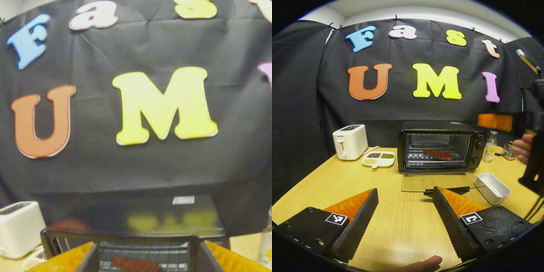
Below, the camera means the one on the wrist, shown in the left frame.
What's the distance to the spot at column 194, row 88 from the camera position? roughly 0.737 metres
please estimate depth for the spot at column 227, row 154 roughly 0.674 metres
Quick sanity check: the spot at column 256, row 116 more than 1.4 metres out from the camera? no
Quick one: depth of the spot at column 78, row 33? roughly 0.804 metres
I'd like to know the distance between the spot at column 210, row 216 and the spot at column 28, row 136. roughly 0.759 metres
I need to know: is the spot at column 213, row 239 over 0.11 metres from the camera? yes
does the spot at column 28, row 136 exceed 1 metre in distance from the camera no
